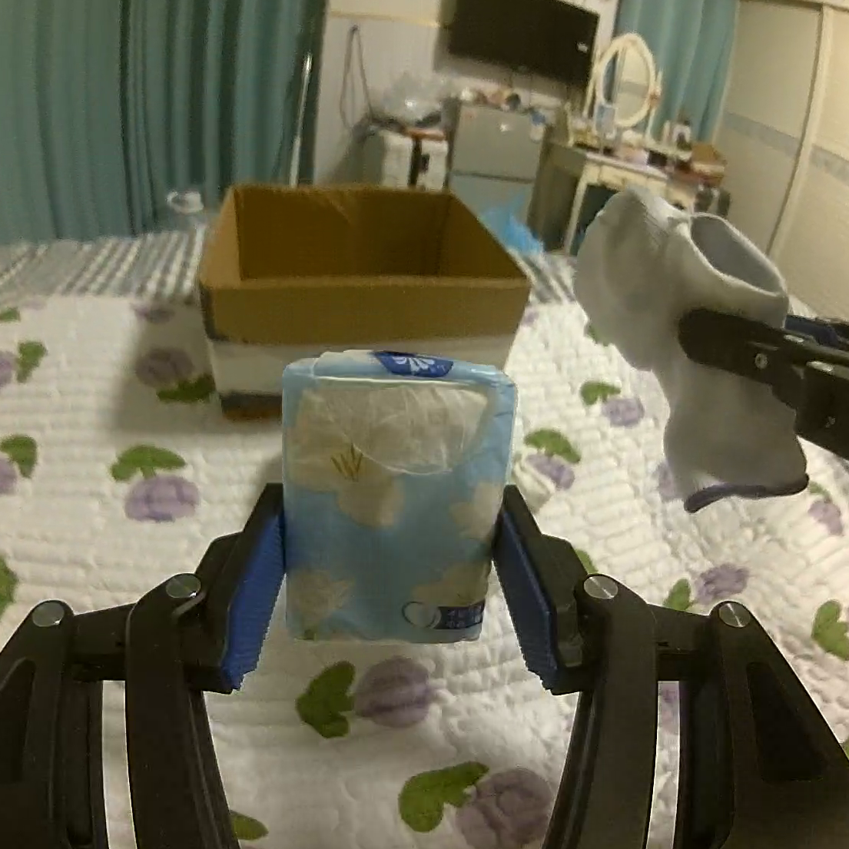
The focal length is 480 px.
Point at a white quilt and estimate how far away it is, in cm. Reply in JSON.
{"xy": [14, 510], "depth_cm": 23.5}
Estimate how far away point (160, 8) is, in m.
1.43
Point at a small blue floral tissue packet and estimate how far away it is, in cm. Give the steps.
Location: (394, 444)
Opposite edges: (283, 493), (501, 500)
Size in pixels = √((501 - 283)² + (500 - 493)²) = 218 px
Physical size ≈ 4.8 cm
Distance = focal length · physical size / size in pixels = 480 · 4.8 / 218 = 10.6 cm
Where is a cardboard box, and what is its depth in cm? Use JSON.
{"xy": [335, 284], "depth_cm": 27.4}
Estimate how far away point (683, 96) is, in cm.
189.6
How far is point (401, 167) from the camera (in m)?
1.69
